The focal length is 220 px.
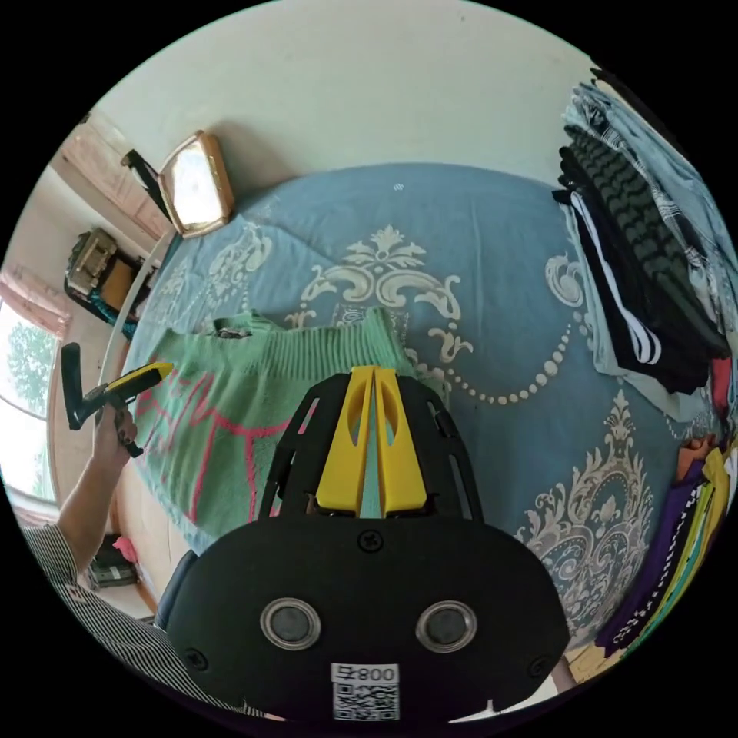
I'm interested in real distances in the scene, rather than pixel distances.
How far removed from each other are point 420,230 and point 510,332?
0.837ft

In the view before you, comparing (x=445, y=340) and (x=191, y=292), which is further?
(x=191, y=292)

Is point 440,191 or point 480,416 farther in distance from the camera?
point 440,191

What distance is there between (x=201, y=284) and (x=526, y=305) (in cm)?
84.2

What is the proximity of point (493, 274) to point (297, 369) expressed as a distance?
35.0cm

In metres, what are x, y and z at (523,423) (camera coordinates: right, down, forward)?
(0.204, 0.064, 0.241)

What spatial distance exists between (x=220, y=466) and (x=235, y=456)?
35mm

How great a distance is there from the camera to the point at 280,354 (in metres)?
0.321

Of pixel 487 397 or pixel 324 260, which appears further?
pixel 324 260

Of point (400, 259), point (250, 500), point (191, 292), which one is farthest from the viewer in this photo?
point (191, 292)

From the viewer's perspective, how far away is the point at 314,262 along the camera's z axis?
0.397m

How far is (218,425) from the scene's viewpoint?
0.921ft

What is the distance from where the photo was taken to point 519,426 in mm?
242

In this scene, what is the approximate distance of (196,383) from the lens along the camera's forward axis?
358mm

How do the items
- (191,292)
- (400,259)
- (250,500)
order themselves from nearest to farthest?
(250,500) → (400,259) → (191,292)

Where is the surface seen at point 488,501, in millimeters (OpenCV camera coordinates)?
(150, 162, 224)

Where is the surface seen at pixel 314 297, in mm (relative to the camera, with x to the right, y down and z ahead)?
(-106, -143, 375)

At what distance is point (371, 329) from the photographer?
267 mm

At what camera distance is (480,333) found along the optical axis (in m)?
0.288

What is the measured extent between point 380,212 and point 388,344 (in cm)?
34.5

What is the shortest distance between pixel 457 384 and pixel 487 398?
0.045 m

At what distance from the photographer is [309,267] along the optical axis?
0.397m

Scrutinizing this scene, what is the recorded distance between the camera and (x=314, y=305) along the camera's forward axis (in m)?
0.371
